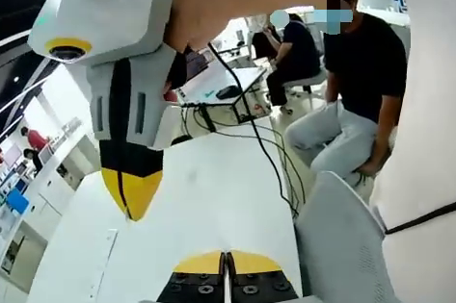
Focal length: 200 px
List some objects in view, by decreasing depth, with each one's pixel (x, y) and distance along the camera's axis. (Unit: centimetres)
white desk: [241, 59], 192.3 cm
white cabinet: [57, 192], 189.2 cm
gray stool: [307, 83], 174.8 cm
white desk: [203, 88], 89.4 cm
black computer mouse: [229, 91], 73.2 cm

